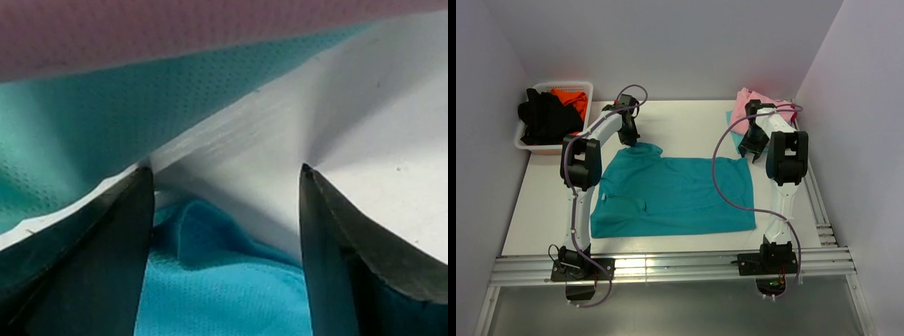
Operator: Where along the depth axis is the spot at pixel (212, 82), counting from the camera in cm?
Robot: 9.9
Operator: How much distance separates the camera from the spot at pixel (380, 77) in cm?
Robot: 12.7
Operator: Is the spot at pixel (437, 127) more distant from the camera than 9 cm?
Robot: yes
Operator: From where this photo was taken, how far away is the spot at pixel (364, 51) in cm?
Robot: 12.1
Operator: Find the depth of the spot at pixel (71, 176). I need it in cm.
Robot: 11.2
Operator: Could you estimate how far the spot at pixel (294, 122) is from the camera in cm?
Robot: 13.7
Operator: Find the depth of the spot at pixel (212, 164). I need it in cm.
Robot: 14.7
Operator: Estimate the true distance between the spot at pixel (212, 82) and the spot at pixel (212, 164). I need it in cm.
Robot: 5.0
